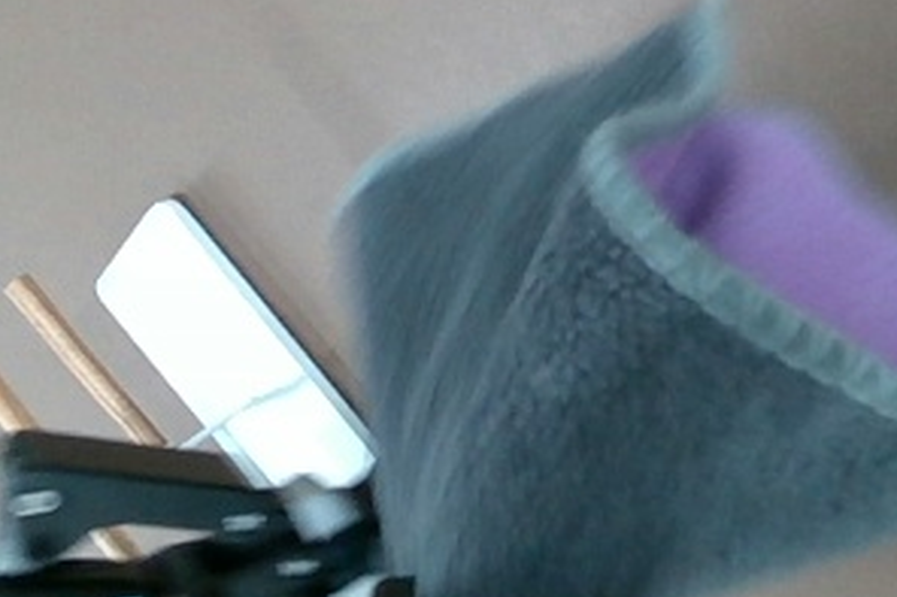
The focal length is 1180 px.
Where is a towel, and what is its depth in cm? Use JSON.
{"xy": [674, 371], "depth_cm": 12.1}
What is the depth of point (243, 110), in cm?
62.7
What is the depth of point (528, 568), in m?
0.132
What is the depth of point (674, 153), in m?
0.136
